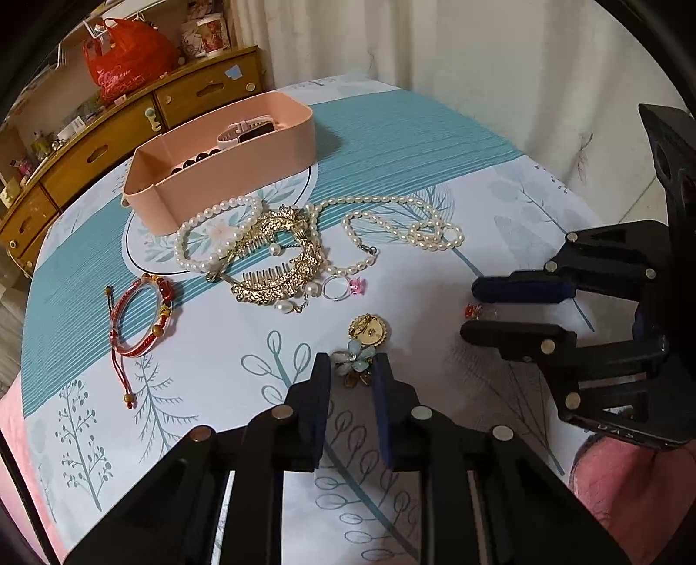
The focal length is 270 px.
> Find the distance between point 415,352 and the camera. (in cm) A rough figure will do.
13 cm
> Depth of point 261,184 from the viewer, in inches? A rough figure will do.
8 in
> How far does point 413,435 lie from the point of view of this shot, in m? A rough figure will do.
0.07 m
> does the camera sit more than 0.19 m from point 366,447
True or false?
False
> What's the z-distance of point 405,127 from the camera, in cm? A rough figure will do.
26 cm
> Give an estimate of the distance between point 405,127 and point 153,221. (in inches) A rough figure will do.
11 in
